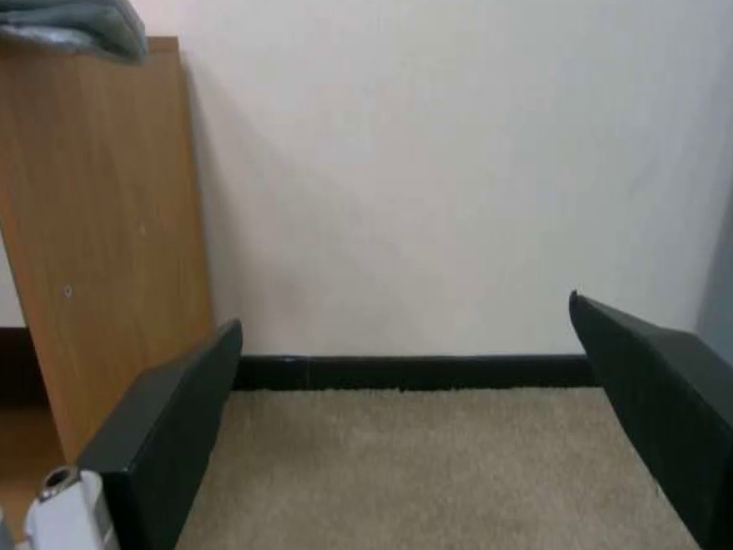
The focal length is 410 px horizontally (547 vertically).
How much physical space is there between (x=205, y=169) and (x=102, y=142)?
261 mm

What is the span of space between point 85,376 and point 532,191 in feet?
2.151

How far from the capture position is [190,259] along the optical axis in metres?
0.613

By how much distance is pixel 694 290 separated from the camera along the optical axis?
75.4 centimetres

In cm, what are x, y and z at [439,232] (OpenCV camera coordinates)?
(12.8, -5.7, 71.3)

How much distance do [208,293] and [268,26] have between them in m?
0.334

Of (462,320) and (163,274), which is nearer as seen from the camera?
(163,274)

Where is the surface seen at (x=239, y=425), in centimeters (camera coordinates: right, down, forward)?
(-22.1, 19.7, 70.4)

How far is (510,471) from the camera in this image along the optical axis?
635 millimetres

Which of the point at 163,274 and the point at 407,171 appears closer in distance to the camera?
the point at 163,274

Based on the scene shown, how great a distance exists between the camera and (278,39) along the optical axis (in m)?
0.608

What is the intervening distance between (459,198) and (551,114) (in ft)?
0.575

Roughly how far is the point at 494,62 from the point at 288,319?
0.492 meters

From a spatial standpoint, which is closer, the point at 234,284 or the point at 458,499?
the point at 458,499

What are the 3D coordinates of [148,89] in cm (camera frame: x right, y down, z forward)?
(-26.5, -16.8, 49.0)

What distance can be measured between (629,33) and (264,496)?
2.496ft

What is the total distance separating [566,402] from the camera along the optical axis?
2.471ft

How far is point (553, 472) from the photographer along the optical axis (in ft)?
2.067

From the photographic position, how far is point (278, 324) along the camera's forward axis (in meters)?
0.778

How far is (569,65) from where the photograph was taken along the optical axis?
61.7cm

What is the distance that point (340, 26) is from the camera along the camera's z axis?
602mm
